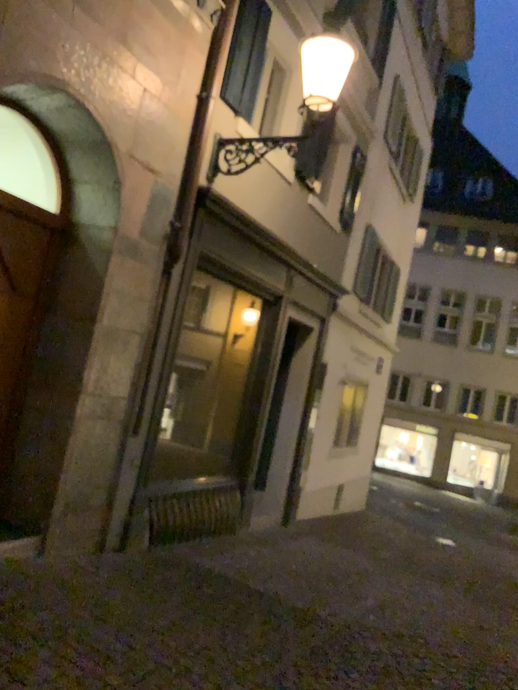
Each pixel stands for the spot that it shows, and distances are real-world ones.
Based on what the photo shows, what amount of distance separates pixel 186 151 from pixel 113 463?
2638 millimetres

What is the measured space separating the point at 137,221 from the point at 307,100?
1.76m

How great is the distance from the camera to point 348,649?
155 inches

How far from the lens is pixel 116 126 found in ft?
13.6

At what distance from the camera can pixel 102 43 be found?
3.89 m

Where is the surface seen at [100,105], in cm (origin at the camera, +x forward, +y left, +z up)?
(396, 108, 159)

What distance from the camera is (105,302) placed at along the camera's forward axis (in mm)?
4320

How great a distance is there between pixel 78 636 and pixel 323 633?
186 centimetres

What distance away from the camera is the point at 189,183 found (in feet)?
16.1

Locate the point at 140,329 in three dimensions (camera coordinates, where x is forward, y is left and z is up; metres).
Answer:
(4.73, 0.96, 0.07)

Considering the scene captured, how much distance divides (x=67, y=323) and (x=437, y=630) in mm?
3784

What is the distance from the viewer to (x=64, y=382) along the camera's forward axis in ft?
14.0

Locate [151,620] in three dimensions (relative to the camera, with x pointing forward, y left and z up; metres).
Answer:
(3.49, 0.64, -1.70)

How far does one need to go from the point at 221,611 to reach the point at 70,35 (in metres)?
3.91

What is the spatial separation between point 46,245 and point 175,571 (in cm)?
270

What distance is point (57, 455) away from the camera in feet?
13.8

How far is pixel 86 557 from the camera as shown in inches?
166

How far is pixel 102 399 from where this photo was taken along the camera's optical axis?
14.6 ft
